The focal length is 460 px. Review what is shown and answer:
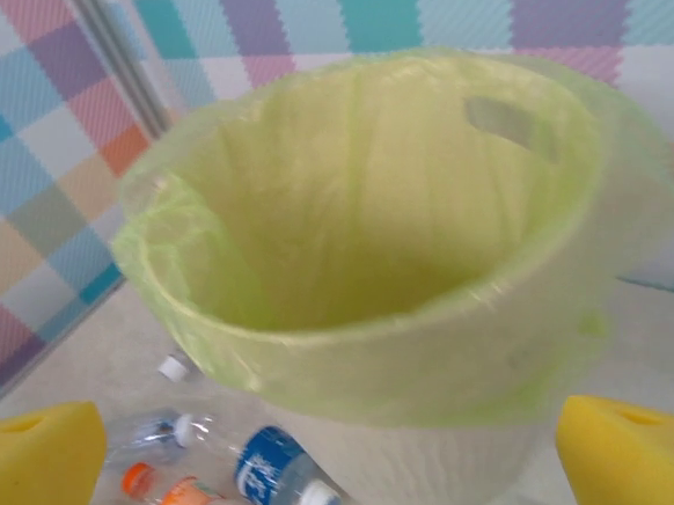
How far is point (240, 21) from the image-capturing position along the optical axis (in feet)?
1.841

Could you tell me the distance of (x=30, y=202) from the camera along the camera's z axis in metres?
0.665

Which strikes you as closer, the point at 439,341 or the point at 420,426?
the point at 439,341

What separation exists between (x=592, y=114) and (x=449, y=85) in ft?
0.384

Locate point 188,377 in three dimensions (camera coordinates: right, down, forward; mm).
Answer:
(-186, 155, 560)

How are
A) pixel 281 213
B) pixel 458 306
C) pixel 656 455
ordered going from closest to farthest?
1. pixel 656 455
2. pixel 458 306
3. pixel 281 213

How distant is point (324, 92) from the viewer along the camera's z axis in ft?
1.193

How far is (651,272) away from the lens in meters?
0.497

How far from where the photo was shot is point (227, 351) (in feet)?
0.631

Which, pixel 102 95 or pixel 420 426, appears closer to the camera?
pixel 420 426

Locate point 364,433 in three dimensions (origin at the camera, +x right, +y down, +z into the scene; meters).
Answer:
(0.014, 0.097, 0.244)

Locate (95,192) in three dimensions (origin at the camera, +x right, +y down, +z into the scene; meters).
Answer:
(-0.407, -0.100, 0.748)

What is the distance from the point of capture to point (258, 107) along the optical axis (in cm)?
34.8

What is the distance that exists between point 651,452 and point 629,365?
44.8 centimetres

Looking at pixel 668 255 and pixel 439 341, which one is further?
pixel 668 255

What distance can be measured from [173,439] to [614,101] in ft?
1.561

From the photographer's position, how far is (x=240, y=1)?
0.540m

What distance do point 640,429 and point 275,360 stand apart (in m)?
0.129

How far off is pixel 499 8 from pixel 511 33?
2.4 centimetres

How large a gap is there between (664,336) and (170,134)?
1.609 feet

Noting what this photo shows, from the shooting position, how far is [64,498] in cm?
7.9

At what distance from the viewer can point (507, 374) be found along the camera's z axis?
214 millimetres

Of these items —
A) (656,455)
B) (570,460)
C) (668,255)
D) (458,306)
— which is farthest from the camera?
(668,255)
